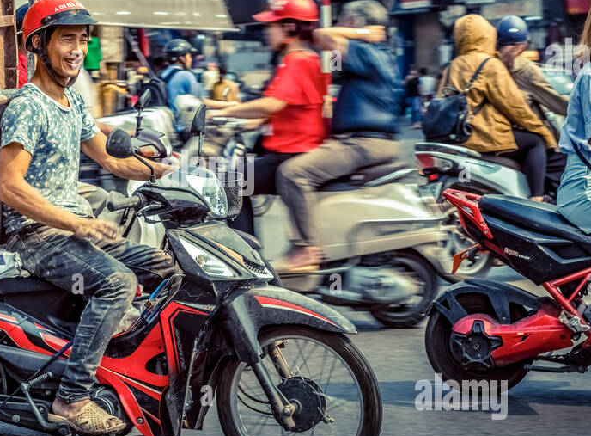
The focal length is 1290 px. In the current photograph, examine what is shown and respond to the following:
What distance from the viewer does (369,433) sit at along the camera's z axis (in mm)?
4354

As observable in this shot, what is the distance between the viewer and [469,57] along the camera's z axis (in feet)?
28.3

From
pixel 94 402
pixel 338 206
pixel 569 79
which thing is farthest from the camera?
pixel 569 79

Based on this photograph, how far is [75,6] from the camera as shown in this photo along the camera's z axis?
4.41 metres

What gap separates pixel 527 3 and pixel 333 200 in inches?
1062

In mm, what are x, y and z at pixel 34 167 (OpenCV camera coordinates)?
(-915, -178, 4487)

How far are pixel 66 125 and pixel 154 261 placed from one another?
22.6 inches

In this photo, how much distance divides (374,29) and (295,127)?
2.46 feet

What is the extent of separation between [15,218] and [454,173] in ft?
14.3

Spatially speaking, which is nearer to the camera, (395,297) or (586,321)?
(586,321)

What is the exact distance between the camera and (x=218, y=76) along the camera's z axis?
18663mm

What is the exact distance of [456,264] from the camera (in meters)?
6.27

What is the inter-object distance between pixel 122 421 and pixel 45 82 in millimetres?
1223

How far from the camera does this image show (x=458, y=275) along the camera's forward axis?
8.29 meters

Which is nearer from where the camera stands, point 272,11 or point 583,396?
point 583,396

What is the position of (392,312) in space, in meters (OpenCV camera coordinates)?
(0.56, 0.55, 7.59)

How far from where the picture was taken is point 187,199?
441cm

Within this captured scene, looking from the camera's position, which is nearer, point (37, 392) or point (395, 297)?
point (37, 392)

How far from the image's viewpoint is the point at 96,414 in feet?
14.4

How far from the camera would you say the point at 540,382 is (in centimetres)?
628

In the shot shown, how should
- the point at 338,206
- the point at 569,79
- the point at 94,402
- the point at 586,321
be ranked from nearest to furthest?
the point at 94,402
the point at 586,321
the point at 338,206
the point at 569,79

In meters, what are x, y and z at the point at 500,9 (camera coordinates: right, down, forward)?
(5.32, -5.44, 34.04)

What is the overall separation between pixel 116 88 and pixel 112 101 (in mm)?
934
